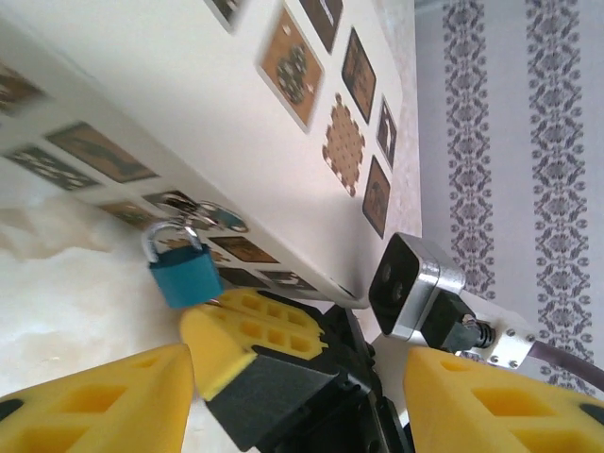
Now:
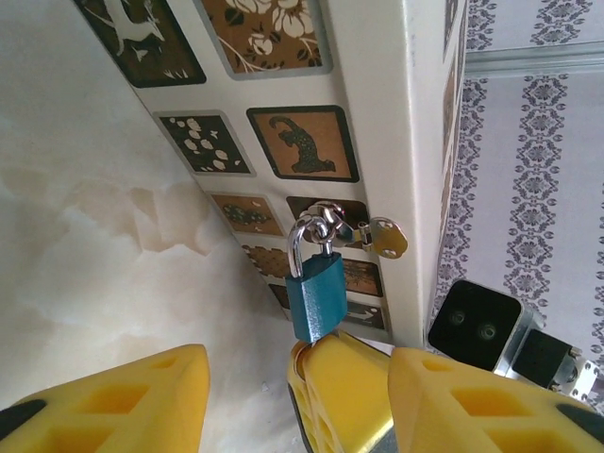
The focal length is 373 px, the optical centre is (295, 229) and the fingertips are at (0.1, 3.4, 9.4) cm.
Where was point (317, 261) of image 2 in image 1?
[176, 253]
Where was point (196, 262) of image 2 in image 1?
[99, 260]
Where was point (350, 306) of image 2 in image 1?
[273, 275]
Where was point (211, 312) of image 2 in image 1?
[132, 300]
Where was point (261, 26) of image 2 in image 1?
out of view
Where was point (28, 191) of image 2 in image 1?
out of view
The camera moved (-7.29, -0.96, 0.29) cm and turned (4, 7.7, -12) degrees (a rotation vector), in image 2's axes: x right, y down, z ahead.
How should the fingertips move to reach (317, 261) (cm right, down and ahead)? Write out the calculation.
Same point in image 1: (176, 253)
Lens distortion: small
With the camera's turn undone = (176, 253) rotated by (-4, -7.7, 12) degrees = (112, 249)
Disparity in x = 112 - 317 = -205 px
Pixels from centre = 112 - 295 = -183 px
Depth = (focal length * move right - pixels from centre * move ahead) / disparity = (373 * (-7.29) - (-183) * 0.29) / (-205) = (-2719.17 - (-53.07)) / (-205) = -2666.1 / (-205) = 13.0 cm
Right of the camera = (x - centre x) * depth / focal length = (317 - 295) * 13.0 / 373 = 0.8 cm
Down from the camera = (y - centre y) * depth / focal length = (261 - 229) * 13.0 / 373 = 1.1 cm
Offset = (right, down, depth) - fingertips = (0.8, 1.1, 13.0) - (0.1, 3.4, 9.4) = (0.7, -2.3, 3.6) cm
Would the fingertips close on that exact spot? no
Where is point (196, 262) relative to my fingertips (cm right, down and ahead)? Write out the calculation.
Same point in image 1: (99, 260)
Lens distortion: small
With the camera's turn undone = (99, 260) rotated by (-4, -7.7, 12) degrees = (24, 239)
Disparity in x = 24 - 196 = -172 px
Pixels from centre = 24 - 295 = -271 px
Depth = (focal length * move right - pixels from centre * move ahead) / disparity = (373 * (-7.29) - (-271) * 0.29) / (-172) = (-2719.17 - (-78.59)) / (-172) = -2640.58 / (-172) = 15.4 cm
Right of the camera = (x - centre x) * depth / focal length = (196 - 295) * 15.4 / 373 = -4.1 cm
Down from the camera = (y - centre y) * depth / focal length = (262 - 229) * 15.4 / 373 = 1.4 cm
Offset = (right, down, depth) - fingertips = (-4.1, 1.4, 15.4) - (0.1, 3.4, 9.4) = (-4.2, -2.0, 6.0) cm
Would the fingertips close on that exact spot? no
